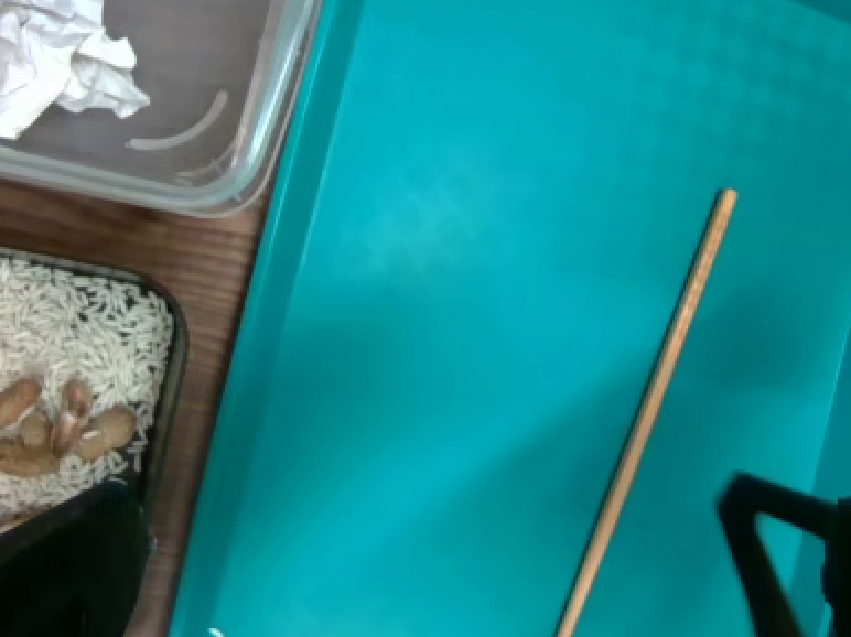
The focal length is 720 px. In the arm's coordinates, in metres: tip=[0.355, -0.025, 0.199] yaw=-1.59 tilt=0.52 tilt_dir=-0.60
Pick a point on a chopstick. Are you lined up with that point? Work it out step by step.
Chopstick: pixel (722, 210)
Spot straight below the gripper: (334, 336)
Gap right in the image ≈ 0.177 m
Gap up in the image ≈ 0.055 m
Image right, in the arm's axes = (cos(yaw), sin(yaw)) = (cos(-1.59), sin(-1.59)) = (-0.019, -1.000)
Image up, in the arm's axes = (-sin(yaw), cos(yaw)) = (1.000, -0.019)
Move = gap right × image right + gap up × image up = 0.177 × (-0.019, -1.000) + 0.055 × (1.000, -0.019) = (0.052, -0.178) m
Goal = tip + move = (0.355, -0.025) + (0.052, -0.178) = (0.407, -0.203) m
Distance to move = √(0.052² + (-0.178)²) = 0.185 m
Lined up (within 0.02 m)? 0.185 ≥ 0.02, so no
